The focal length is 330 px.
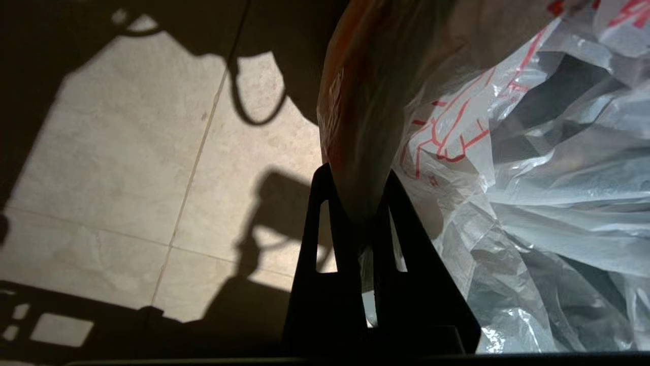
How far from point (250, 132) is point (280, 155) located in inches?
1.74

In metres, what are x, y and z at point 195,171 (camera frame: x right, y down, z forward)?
(-0.155, -0.017, 0.398)

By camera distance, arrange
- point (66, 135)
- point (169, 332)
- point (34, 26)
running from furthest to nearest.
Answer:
1. point (169, 332)
2. point (66, 135)
3. point (34, 26)

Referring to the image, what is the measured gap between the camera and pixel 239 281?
0.497 m

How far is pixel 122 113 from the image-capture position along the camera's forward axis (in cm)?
35.3

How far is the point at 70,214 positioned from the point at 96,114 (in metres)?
0.145

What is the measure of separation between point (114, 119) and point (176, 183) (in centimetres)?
9.6

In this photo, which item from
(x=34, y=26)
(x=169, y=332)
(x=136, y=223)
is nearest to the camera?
(x=34, y=26)

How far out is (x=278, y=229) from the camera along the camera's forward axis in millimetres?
455

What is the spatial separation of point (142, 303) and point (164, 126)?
295 mm

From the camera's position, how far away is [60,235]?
1.386 ft

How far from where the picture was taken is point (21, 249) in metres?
0.426

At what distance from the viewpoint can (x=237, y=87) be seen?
1.160ft

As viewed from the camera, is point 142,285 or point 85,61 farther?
point 142,285

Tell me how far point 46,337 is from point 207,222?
343mm

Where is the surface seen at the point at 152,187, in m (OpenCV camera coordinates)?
(-0.210, 0.002, 0.402)

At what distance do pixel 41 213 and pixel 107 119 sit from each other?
6.34 inches

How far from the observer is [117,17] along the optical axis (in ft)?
1.011

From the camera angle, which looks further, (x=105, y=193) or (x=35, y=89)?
(x=105, y=193)

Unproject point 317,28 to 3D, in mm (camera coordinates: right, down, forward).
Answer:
(-8, -158, 334)

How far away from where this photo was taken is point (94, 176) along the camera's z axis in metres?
0.387

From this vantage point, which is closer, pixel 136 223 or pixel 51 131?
pixel 51 131

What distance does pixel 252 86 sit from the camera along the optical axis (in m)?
0.355
